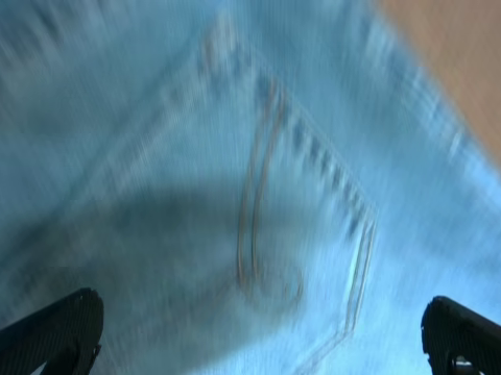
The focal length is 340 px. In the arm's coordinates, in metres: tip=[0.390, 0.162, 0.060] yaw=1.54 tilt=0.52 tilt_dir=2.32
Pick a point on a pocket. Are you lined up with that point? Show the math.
Pocket: at (214, 230)
Going straight down, the gripper lands at: (208, 248)
Gap right in the picture ≈ 0.003 m
Gap up in the picture ≈ 0.008 m
Picture right, in the arm's axes = (cos(yaw), sin(yaw)) = (cos(1.54), sin(1.54)) = (0.031, 1.000)
Picture up, in the arm's axes = (-sin(yaw), cos(yaw)) = (-1.000, 0.031)
Move = gap right * picture right + gap up * picture up = 0.003 * (0.031, 1.000) + 0.008 * (-1.000, 0.031) = (-0.008, 0.003) m
New position = tip + move = (0.390, 0.162) + (-0.008, 0.003) = (0.382, 0.165) m
Length of the move = sqrt((-0.008)^2 + 0.003^2) = 0.009 m
Lined up (within 0.02 m)? 0.009 < 0.02, so yes
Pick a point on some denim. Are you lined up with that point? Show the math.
Denim: at (209, 159)
Going straight down, the gripper lands at: (208, 248)
Gap right in the picture ≈ 0.000 m
Gap up in the picture ≈ 0.040 m
Picture right, in the arm's axes = (cos(yaw), sin(yaw)) = (cos(1.54), sin(1.54)) = (0.031, 1.000)
Picture up, in the arm's axes = (-sin(yaw), cos(yaw)) = (-1.000, 0.031)
Move = gap right * picture right + gap up * picture up = 0.000 * (0.031, 1.000) + 0.040 * (-1.000, 0.031) = (-0.040, 0.001) m
New position = tip + move = (0.390, 0.162) + (-0.040, 0.001) = (0.350, 0.163) m
Length of the move = sqrt((-0.040)^2 + 0.001^2) = 0.040 m
Lined up (within 0.02 m)? 0.040 >= 0.02, so no
